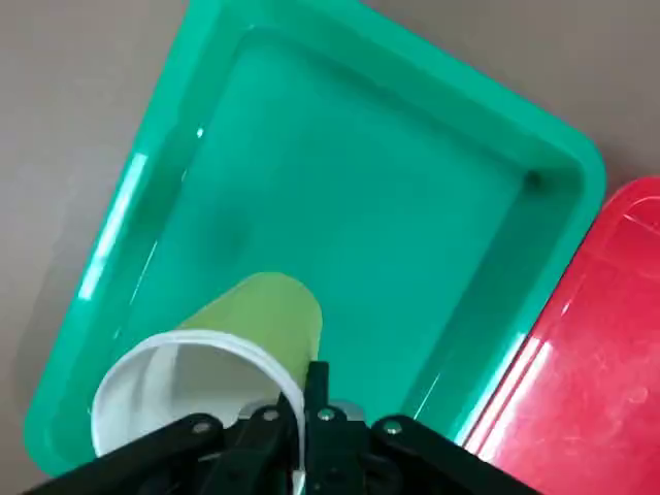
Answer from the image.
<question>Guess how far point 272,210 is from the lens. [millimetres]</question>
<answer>257 mm.</answer>
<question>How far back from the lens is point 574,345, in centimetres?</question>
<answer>29.2 cm.</answer>
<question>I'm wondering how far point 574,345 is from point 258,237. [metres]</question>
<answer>0.242 m.</answer>
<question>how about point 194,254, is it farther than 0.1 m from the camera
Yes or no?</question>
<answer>Yes.</answer>
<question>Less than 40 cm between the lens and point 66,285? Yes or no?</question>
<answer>Yes.</answer>
